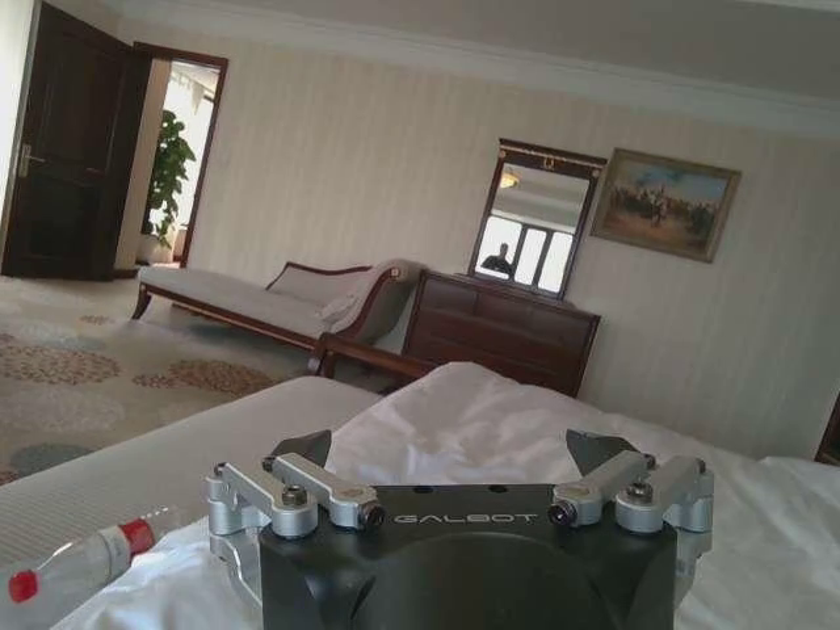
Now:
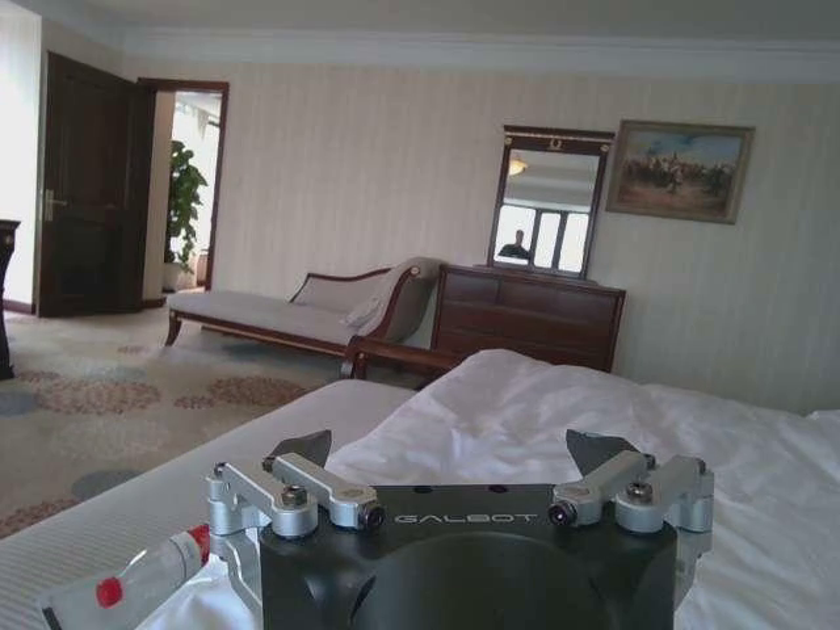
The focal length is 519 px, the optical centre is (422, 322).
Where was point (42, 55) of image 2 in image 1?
[35, 5]
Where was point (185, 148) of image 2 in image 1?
[176, 120]
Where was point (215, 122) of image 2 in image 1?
[210, 97]
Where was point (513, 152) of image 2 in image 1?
[506, 166]
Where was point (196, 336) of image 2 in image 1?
[164, 313]
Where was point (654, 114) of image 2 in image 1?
[647, 146]
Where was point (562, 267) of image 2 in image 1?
[541, 285]
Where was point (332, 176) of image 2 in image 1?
[323, 167]
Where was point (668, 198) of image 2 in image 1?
[652, 230]
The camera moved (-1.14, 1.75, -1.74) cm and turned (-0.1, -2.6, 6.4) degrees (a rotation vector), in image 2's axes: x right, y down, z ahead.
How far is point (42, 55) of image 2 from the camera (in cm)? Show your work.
Same point in image 1: (35, 5)
Lens distortion: small
Without the rotation = (35, 5) rotated by (0.1, 2.6, -6.4) degrees = (39, 57)
Parallax in x = 39 − 42 = -3 px, too small to triangulate
Depth ≈ 359.0 cm
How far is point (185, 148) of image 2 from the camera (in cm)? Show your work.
Same point in image 1: (176, 120)
Lens distortion: small
Without the rotation = (176, 120) rotated by (0.1, 2.6, -6.4) degrees = (184, 150)
Parallax in y = 150 − 148 = 2 px, too small to triangulate
Depth ≈ 498.0 cm
